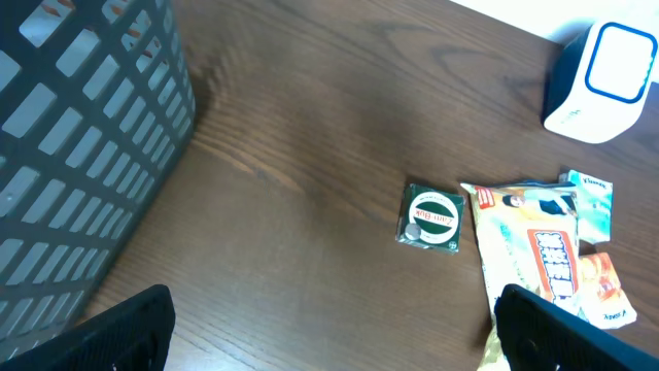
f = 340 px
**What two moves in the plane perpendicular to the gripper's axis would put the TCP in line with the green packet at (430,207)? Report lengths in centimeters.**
It's 10.6 cm right and 10.7 cm down.

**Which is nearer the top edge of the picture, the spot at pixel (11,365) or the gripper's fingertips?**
The gripper's fingertips are nearer the top of the picture than the spot at pixel (11,365).

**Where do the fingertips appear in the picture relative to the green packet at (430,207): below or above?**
In the picture, the fingertips are below the green packet at (430,207).

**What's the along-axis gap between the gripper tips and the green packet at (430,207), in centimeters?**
Around 24.2 cm to go.

